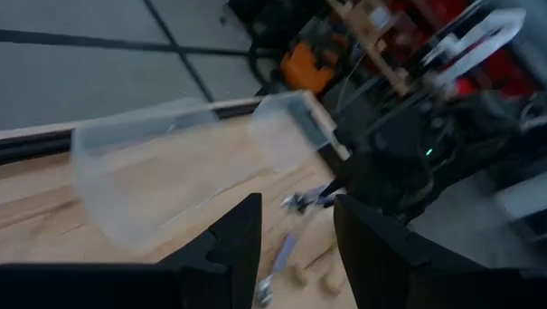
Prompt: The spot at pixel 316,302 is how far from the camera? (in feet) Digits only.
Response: 1.6

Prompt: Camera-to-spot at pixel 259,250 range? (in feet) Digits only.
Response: 0.3

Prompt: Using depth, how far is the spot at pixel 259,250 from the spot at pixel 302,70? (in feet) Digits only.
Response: 8.8

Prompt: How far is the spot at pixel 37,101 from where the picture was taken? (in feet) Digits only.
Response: 4.0

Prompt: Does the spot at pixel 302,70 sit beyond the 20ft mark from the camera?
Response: no

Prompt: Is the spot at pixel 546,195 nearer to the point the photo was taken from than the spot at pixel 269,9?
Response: no

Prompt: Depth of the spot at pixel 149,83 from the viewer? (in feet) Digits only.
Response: 5.6

